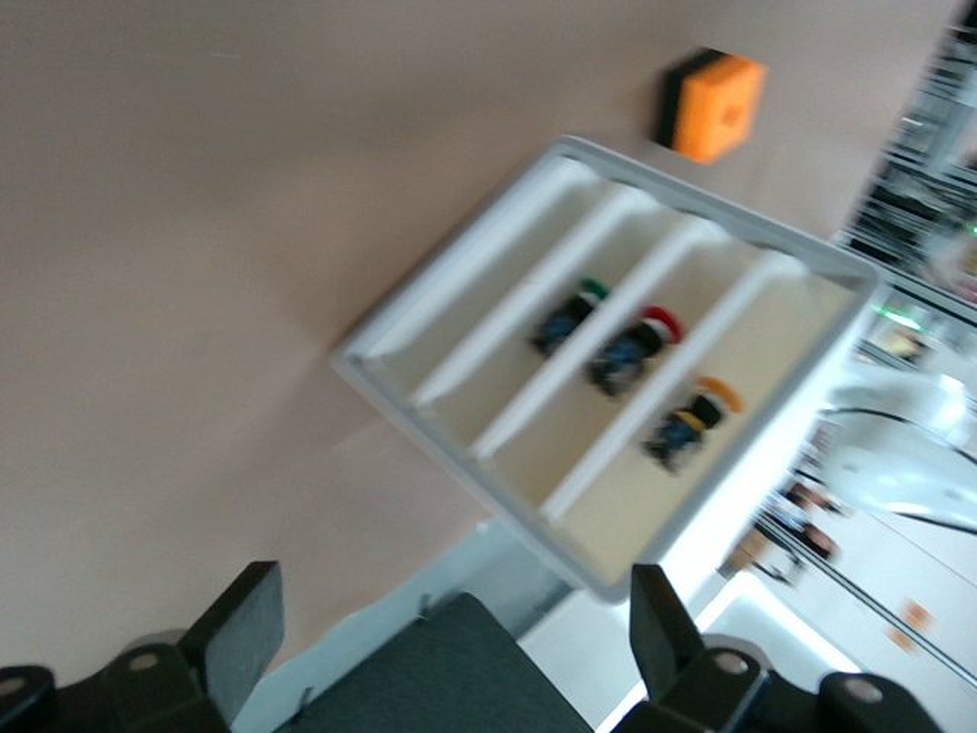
What sign is the red-capped button seen at column 637, row 342's horizontal offset from centre if leftward counts as positive, positive or negative? Format: JSON
=> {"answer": "negative"}
If a tool sits on the left side of the green-capped button seen at column 570, row 315 in the camera's view and pushes it sideways, will the green-capped button seen at column 570, row 315 move away from the gripper? Format: JSON
=> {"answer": "yes"}
